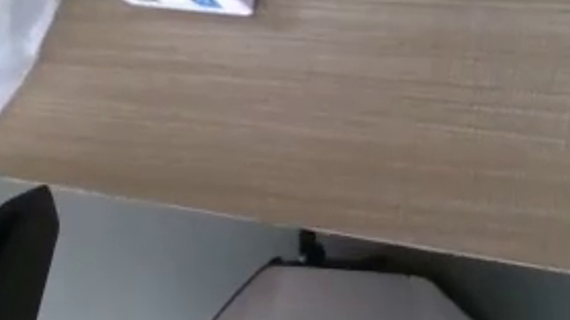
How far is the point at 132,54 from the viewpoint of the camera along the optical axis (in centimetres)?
45.3

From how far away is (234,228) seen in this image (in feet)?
3.975

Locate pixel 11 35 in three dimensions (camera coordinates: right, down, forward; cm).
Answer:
(-18.0, -8.1, 44.8)

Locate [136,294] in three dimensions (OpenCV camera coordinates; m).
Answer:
(-0.296, 0.267, 1.311)

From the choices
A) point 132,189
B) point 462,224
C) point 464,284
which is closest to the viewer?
point 462,224

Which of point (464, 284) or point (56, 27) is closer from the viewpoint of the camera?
point (56, 27)

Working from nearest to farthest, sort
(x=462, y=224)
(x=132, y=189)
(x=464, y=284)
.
(x=462, y=224), (x=132, y=189), (x=464, y=284)

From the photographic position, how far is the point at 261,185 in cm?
40.9

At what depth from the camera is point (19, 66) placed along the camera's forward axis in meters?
0.476

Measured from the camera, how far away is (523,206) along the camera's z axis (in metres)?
0.350

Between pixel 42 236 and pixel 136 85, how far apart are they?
0.340 metres

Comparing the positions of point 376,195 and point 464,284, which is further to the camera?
point 464,284

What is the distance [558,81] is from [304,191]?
147mm

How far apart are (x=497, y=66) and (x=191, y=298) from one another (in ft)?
3.255

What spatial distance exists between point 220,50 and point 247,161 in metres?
0.072

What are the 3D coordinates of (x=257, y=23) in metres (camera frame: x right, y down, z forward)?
(-0.017, -0.082, 0.419)

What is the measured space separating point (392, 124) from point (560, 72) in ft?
0.289

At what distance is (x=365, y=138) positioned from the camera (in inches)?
15.20

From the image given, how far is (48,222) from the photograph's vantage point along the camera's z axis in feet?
0.406

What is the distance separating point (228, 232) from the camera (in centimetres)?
121.9

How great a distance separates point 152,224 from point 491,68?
100.7 centimetres

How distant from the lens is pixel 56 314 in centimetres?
139.8

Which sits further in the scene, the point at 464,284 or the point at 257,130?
the point at 464,284
